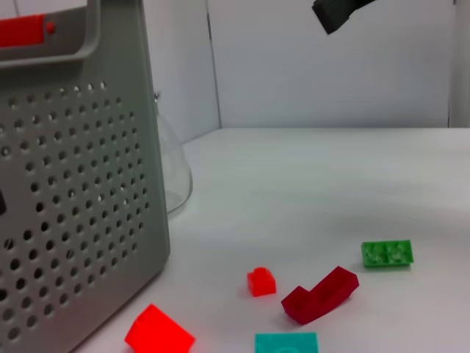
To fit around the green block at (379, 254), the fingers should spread 1.7 cm.
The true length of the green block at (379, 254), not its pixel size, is 3.3 cm.
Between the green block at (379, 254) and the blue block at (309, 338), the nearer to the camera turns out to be the blue block.
